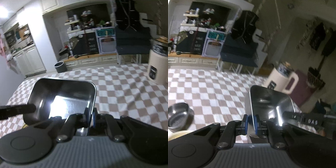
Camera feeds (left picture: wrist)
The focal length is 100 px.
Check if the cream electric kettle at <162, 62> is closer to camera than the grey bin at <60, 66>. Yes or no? Yes
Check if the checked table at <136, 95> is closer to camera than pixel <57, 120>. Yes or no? No
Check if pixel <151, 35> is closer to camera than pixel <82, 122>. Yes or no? No
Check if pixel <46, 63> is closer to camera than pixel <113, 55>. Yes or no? No
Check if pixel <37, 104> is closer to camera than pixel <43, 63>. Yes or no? Yes
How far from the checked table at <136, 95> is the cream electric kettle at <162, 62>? About 20.1 cm
